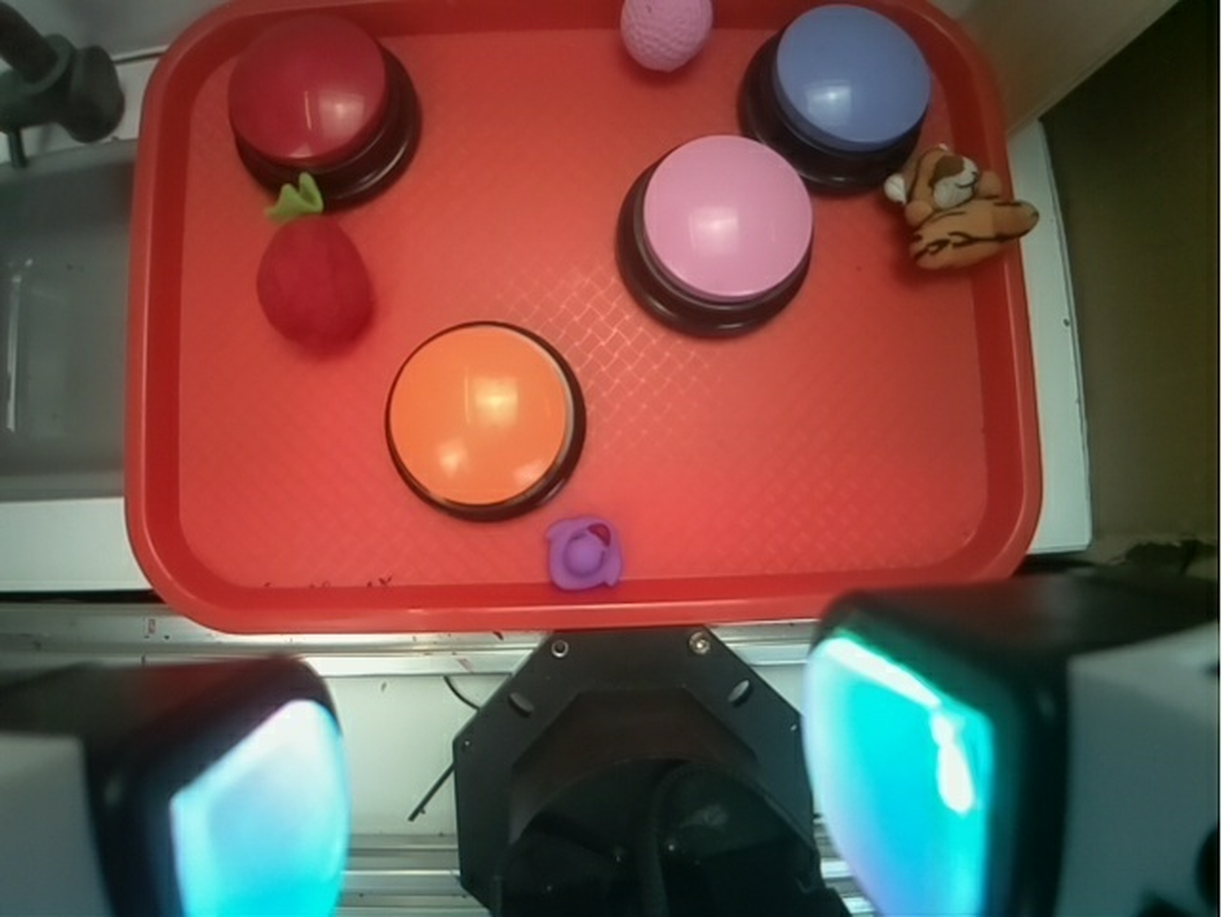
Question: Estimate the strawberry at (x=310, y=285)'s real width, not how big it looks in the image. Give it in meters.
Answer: The strawberry at (x=310, y=285): about 0.045 m.

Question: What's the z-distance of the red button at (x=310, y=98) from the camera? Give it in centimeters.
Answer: Estimated at 26.0 cm.

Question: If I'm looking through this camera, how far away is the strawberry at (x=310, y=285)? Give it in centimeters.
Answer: It's 24.9 cm away.

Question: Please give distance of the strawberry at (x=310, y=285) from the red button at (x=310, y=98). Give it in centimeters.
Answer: Roughly 8.7 cm in a straight line.

